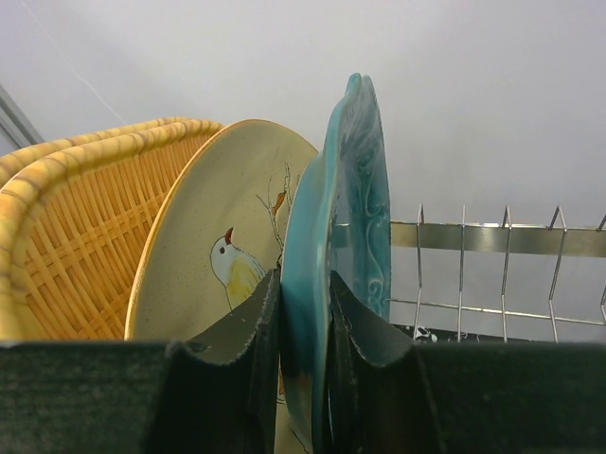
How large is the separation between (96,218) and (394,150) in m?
0.33

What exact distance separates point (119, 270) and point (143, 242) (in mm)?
20

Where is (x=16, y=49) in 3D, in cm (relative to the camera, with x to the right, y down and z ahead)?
(-37.3, -23.3, 47.2)

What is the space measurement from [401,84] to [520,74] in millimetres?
104

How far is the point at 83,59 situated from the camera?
45.2 cm

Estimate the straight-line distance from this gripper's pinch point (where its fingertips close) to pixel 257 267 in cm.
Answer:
5.9

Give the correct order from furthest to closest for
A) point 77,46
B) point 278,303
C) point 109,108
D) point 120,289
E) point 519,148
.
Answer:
point 109,108 → point 77,46 → point 519,148 → point 120,289 → point 278,303

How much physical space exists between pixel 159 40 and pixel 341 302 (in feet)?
1.37

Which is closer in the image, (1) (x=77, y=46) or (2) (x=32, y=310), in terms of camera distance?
(2) (x=32, y=310)

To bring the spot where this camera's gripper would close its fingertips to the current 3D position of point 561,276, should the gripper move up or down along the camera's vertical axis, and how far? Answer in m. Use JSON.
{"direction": "down", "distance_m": 0.040}

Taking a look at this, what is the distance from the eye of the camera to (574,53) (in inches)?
12.03

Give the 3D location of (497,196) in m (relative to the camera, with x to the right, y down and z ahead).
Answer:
(0.215, -0.039, 0.416)

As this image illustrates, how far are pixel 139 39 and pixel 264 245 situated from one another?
0.34 m

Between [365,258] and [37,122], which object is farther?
[37,122]

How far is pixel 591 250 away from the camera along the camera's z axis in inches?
10.12

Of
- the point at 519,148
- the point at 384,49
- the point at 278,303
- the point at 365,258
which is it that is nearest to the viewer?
the point at 278,303

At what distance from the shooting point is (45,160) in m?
0.14

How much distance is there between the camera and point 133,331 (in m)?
0.12

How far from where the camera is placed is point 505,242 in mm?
276

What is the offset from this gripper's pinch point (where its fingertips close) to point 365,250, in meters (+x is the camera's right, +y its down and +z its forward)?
(0.032, -0.010, 0.040)

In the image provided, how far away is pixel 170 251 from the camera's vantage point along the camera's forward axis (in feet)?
0.47

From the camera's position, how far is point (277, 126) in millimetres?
211

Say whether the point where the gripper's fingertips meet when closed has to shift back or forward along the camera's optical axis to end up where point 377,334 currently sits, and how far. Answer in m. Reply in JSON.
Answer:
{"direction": "back", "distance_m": 0.067}

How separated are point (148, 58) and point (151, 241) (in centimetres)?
37.9

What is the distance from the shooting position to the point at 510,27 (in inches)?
12.08

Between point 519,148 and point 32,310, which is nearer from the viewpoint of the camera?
point 32,310

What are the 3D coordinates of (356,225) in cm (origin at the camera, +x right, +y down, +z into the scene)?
(2.4, -0.3, 17.9)
